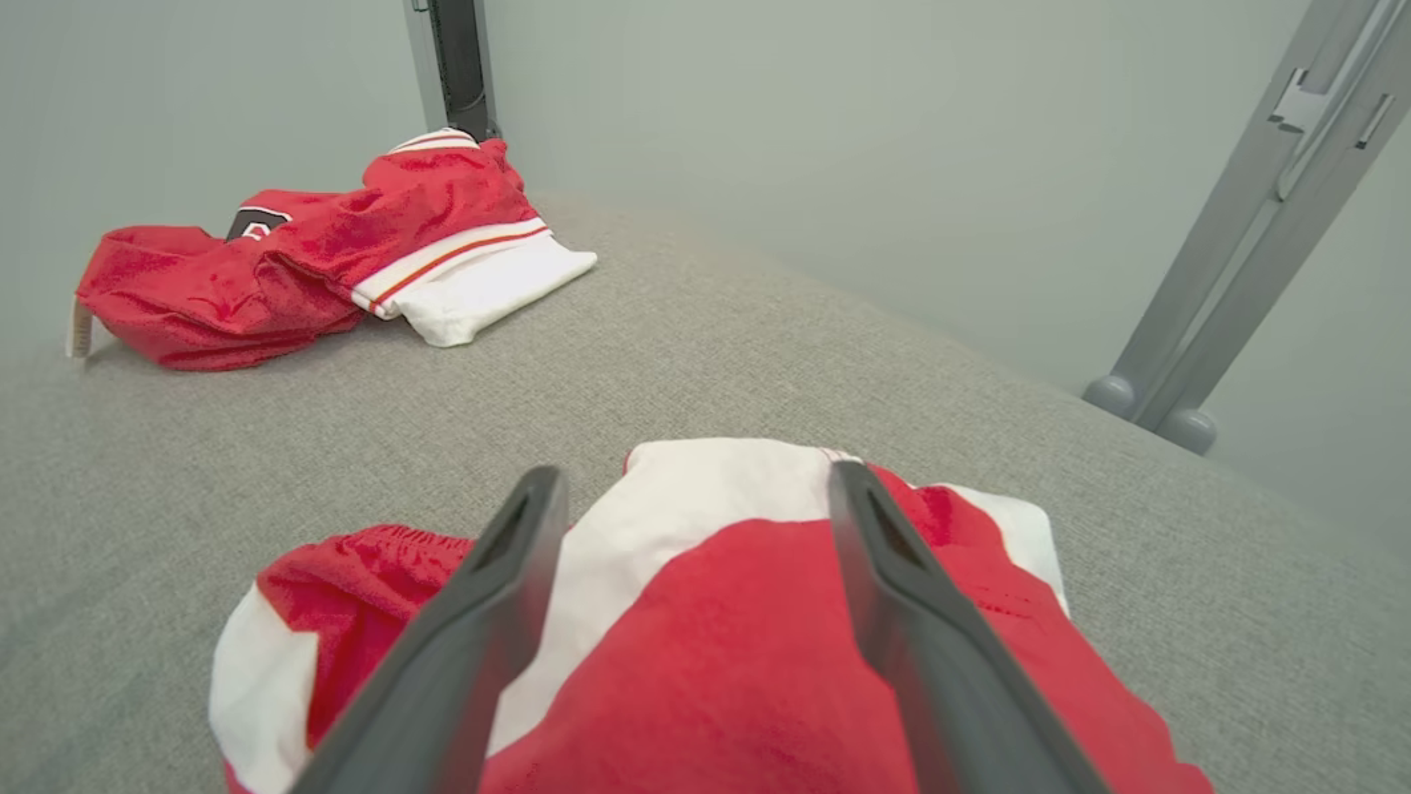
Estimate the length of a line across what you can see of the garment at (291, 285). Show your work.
True size ≈ 24.5 cm
Opposite edges: (122, 338), (535, 211)
Apparent size = sqrt((535 - 122)^2 + (338 - 211)^2) = 432 px
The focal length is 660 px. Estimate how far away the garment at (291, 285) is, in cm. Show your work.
Distance = focal length * true size / apparent size = 660 * 24.5 / 432 = 37.4 cm
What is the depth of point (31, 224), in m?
0.59
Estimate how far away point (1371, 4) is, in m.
0.38
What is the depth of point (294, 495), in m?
0.27
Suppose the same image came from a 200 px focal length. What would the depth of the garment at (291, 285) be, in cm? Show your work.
Distance = focal length * true size / apparent size = 200 * 24.5 / 432 = 11.3 cm
